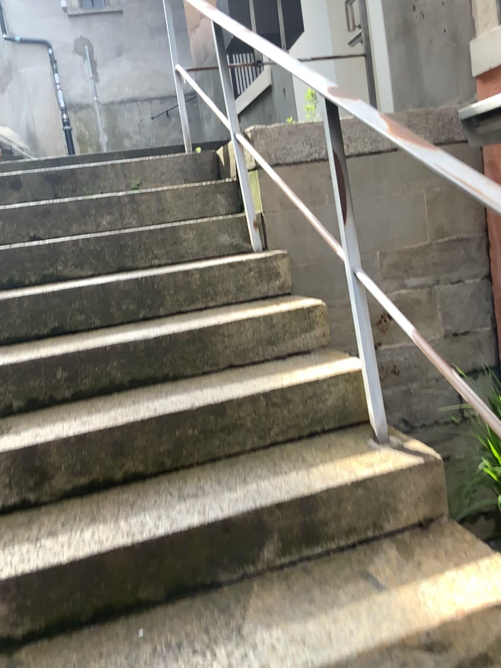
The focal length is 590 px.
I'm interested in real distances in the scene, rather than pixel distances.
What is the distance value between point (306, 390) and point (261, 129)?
4.35ft

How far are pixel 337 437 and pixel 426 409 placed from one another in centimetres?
118

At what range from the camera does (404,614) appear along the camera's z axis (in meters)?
1.20

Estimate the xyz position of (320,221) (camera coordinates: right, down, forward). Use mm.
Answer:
(308, -491, 2599)

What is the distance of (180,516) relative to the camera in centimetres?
138

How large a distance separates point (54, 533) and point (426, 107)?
8.64ft

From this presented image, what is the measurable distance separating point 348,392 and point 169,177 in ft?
5.83

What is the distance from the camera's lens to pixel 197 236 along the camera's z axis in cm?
256

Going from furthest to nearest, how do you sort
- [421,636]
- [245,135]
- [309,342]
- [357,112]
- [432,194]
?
[432,194], [245,135], [309,342], [357,112], [421,636]

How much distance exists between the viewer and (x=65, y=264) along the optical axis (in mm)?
2318

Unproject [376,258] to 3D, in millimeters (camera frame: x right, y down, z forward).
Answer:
(579, -346, 2722)

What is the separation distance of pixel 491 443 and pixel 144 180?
2.08 m

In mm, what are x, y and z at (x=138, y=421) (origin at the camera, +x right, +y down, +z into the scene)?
(-298, 232, 1593)

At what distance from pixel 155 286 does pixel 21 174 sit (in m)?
1.27

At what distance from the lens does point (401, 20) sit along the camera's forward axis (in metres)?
3.13

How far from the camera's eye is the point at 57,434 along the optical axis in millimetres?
1562

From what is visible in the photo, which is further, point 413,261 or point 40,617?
point 413,261

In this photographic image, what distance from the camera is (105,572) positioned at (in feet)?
4.26

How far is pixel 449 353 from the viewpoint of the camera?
9.62 feet

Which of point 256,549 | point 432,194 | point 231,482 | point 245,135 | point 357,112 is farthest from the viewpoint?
point 432,194

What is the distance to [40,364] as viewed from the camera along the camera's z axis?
1807mm

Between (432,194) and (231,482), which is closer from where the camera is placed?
(231,482)

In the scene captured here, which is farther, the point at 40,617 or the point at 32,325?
the point at 32,325
